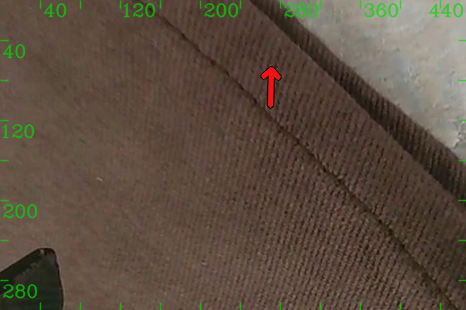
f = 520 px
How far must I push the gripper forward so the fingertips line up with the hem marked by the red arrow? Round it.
3 cm.

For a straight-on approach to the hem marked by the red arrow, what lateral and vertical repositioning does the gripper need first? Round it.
0 cm left / 3 cm up.

